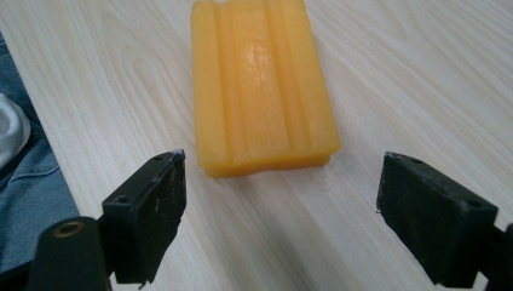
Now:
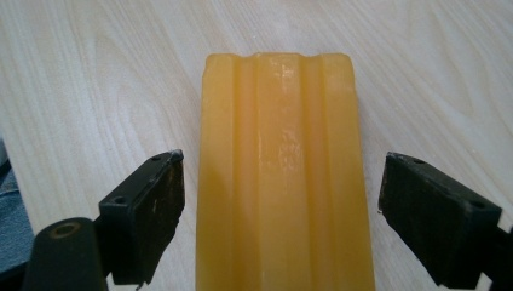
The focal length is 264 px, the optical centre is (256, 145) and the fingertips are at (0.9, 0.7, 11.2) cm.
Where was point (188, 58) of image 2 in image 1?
[178, 23]
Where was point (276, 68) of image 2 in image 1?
[247, 8]
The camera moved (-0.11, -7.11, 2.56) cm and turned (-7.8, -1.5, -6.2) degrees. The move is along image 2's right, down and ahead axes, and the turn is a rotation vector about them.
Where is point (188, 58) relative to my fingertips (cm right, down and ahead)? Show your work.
Match in image 1: (178, 23)
Lens distortion: small
Corrected for the turn = (178, 23) rotated by (7.8, 1.5, 6.2) degrees = (196, -31)
Parallax in y = -31 − 58 = -89 px
Pixels from centre = -31 − 145 = -176 px
Depth = (focal length × move down − pixels from centre × move ahead) ÷ parallax = (264 × (-7.11) − (-176) × 2.56) ÷ (-89) = (-1877.04 − (-450.56)) ÷ (-89) = -1426.48 ÷ (-89) = 16.0 cm
Right of the camera = (x − centre x) × depth ÷ focal length = (188 − 256) × 16.0 ÷ 264 = -4.1 cm
Down from the camera = (y − centre y) × depth ÷ focal length = (58 − 145) × 16.0 ÷ 264 = -5.3 cm
Offset = (right, down, depth) − fingertips = (-4.1, -5.3, 16.0) − (0.9, 0.7, 11.2) = (-5.0, -6.0, 4.8) cm
Would closing now pinch that exact spot? no
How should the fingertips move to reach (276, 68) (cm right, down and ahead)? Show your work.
Match in image 1: (247, 8)
Lens distortion: small
Corrected for the turn = (247, 8) rotated by (7.8, 1.5, 6.2) degrees = (272, -41)
Parallax in y = -41 − 68 = -109 px
Pixels from centre = -41 − 145 = -186 px
Depth = (focal length × move down − pixels from centre × move ahead) ÷ parallax = (264 × (-7.11) − (-186) × 2.56) ÷ (-109) = (-1877.04 − (-476.16)) ÷ (-109) = -1400.88 ÷ (-109) = 12.9 cm
Right of the camera = (x − centre x) × depth ÷ focal length = (276 − 256) × 12.9 ÷ 264 = 1.0 cm
Down from the camera = (y − centre y) × depth ÷ focal length = (68 − 145) × 12.9 ÷ 264 = -3.8 cm
Offset = (right, down, depth) − fingertips = (1.0, -3.8, 12.9) − (0.9, 0.7, 11.2) = (0.1, -4.5, 1.7) cm
Would closing now pinch that exact spot? no
